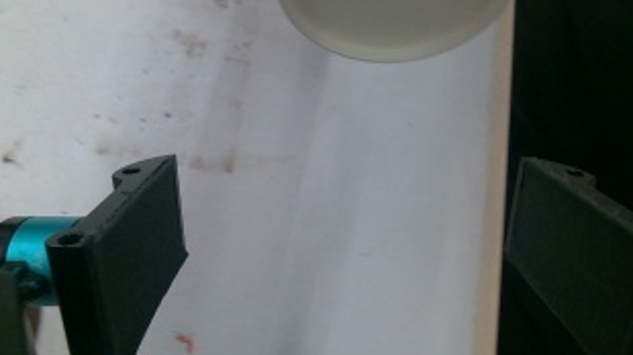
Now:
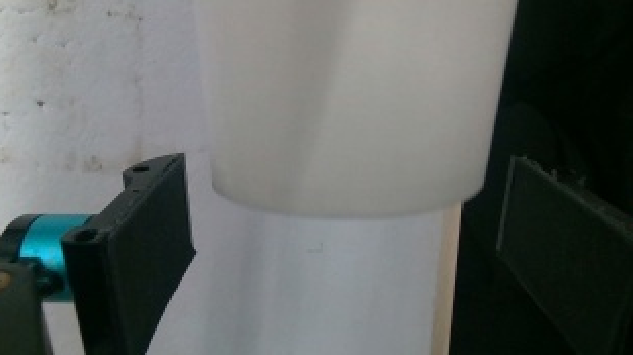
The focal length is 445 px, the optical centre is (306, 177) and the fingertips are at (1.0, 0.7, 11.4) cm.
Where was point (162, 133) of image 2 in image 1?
[252, 144]
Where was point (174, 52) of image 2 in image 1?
[269, 87]
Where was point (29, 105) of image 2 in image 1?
[160, 115]
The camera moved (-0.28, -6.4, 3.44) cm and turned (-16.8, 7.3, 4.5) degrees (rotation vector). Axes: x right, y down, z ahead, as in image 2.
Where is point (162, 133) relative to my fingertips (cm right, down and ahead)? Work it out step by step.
In image 1: (252, 144)
Lens distortion: small
With the camera's turn undone = (252, 144) rotated by (16.8, -7.3, -4.5) degrees = (179, 10)
Shift in y = 10 - 133 = -123 px
Pixels from centre = 10 - 177 = -167 px
Depth = (focal length * move down - pixels from centre * move ahead) / shift = (445 * (-6.4) - (-167) * 3.44) / (-123) = (-2848 - (-574.48)) / (-123) = -2273.52 / (-123) = 18.5 cm
Right of the camera = (x - centre x) * depth / focal length = (162 - 306) * 18.5 / 445 = -6.0 cm
Down from the camera = (y - centre y) * depth / focal length = (133 - 177) * 18.5 / 445 = -1.8 cm
Offset = (right, down, depth) - fingertips = (-6.0, -1.8, 18.5) - (1.0, 0.7, 11.4) = (-7.0, -2.5, 7.1) cm
Between the fingers? no
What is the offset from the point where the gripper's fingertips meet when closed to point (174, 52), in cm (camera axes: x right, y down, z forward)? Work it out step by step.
In image 1: (269, 87)
Lens distortion: small
With the camera's turn undone = (269, 87) rotated by (16.8, -7.3, -4.5) degrees = (189, -60)
Shift in y = -60 - 52 = -112 px
Pixels from centre = -60 - 177 = -237 px
Depth = (focal length * move down - pixels from centre * move ahead) / shift = (445 * (-6.4) - (-237) * 3.44) / (-112) = (-2848 - (-815.28)) / (-112) = -2032.72 / (-112) = 18.1 cm
Right of the camera = (x - centre x) * depth / focal length = (174 - 306) * 18.1 / 445 = -5.4 cm
Down from the camera = (y - centre y) * depth / focal length = (52 - 177) * 18.1 / 445 = -5.1 cm
Offset = (right, down, depth) - fingertips = (-5.4, -5.1, 18.1) - (1.0, 0.7, 11.4) = (-6.4, -5.8, 6.7) cm
Between the fingers? no
